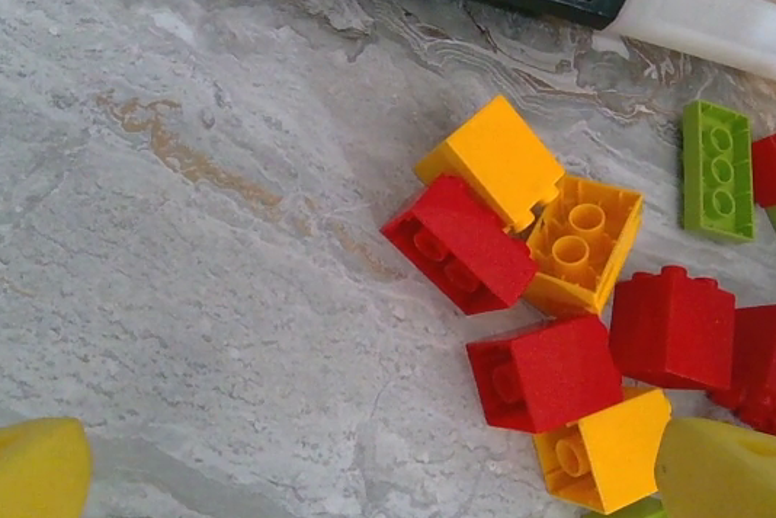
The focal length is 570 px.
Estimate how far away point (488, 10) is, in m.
0.26
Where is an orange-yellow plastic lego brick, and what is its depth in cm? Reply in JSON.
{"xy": [494, 152], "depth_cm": 20.4}
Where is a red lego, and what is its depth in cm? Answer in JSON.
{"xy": [449, 232], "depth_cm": 19.1}
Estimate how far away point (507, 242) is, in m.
0.20
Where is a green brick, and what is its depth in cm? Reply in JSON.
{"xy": [717, 133], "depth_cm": 27.1}
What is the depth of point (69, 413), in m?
0.17
